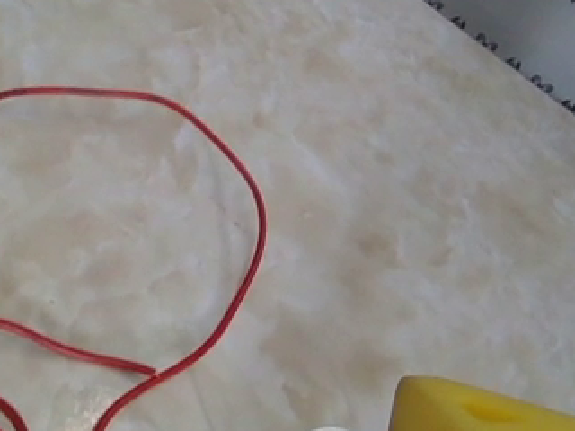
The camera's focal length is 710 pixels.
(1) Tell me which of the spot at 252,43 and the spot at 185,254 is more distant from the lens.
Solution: the spot at 252,43
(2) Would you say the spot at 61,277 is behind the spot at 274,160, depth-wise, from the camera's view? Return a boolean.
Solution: false
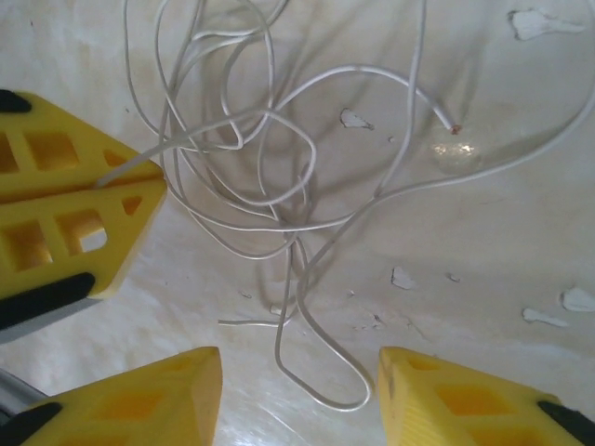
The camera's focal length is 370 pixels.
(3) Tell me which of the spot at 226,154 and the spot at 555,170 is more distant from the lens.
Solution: the spot at 226,154
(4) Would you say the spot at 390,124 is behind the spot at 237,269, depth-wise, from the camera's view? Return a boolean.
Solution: false
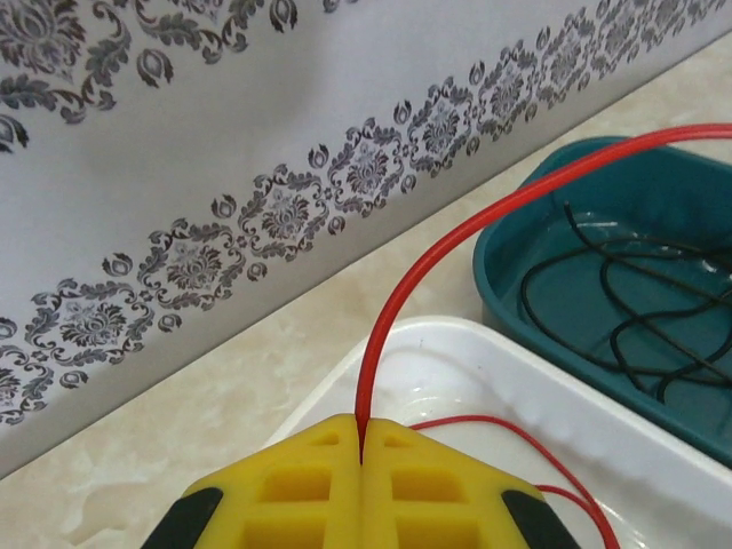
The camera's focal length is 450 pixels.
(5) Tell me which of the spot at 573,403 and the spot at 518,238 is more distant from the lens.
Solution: the spot at 518,238
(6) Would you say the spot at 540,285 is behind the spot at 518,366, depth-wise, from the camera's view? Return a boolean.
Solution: true
